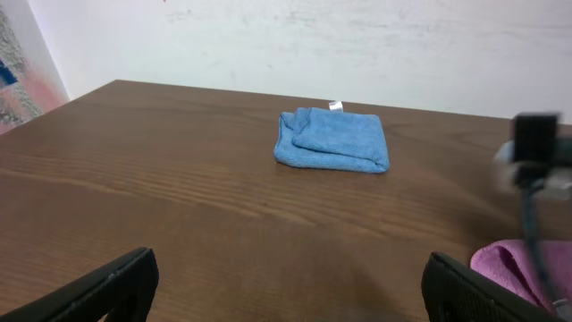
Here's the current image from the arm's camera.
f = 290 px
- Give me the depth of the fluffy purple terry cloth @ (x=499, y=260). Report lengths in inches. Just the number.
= 11.0
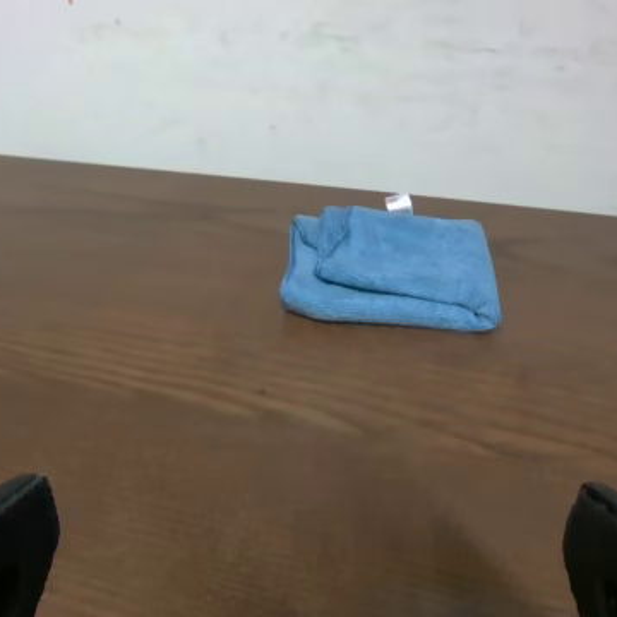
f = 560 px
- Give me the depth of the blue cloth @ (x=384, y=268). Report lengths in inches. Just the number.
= 16.4
